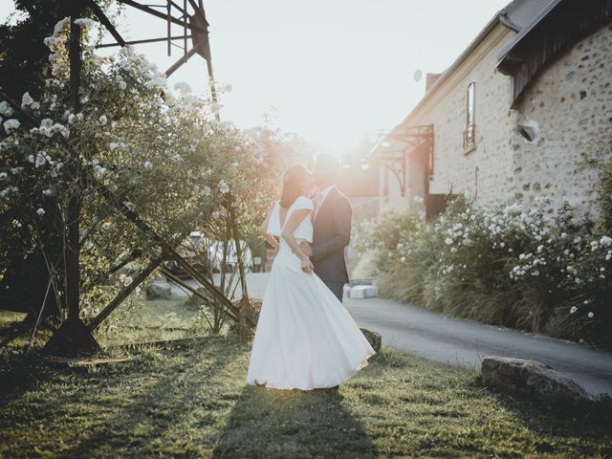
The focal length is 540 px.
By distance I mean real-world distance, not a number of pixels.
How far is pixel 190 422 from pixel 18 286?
3851 mm

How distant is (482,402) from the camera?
4113 mm

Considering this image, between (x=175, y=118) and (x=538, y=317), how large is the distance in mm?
5651

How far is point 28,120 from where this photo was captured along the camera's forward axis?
5.48 m

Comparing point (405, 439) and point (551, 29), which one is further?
point (551, 29)

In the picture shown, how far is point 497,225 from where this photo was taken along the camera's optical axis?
9.49m

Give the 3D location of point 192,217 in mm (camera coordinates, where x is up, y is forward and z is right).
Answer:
(126, 5645, -1193)

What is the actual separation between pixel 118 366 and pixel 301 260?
2.01 meters

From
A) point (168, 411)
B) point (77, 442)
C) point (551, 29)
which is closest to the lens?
point (77, 442)

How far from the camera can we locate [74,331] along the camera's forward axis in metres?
5.29

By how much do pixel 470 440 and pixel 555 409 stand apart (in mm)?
936

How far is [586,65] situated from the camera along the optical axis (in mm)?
9422

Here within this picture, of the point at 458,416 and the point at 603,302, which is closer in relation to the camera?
the point at 458,416

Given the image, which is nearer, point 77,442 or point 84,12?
point 77,442

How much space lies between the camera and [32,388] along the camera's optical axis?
13.7ft

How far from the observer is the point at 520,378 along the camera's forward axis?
4223 millimetres

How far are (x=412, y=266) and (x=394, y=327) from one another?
385 cm

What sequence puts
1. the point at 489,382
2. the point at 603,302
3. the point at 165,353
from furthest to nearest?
the point at 603,302 > the point at 165,353 > the point at 489,382

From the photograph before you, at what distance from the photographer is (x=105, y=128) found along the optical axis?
5523 mm

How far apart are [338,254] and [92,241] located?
2707mm

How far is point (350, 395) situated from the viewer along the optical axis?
423cm

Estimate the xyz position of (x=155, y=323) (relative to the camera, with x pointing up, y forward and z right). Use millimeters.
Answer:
(-1357, 7727, -2170)

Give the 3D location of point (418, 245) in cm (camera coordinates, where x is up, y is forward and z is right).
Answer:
(-35, 1194, 250)
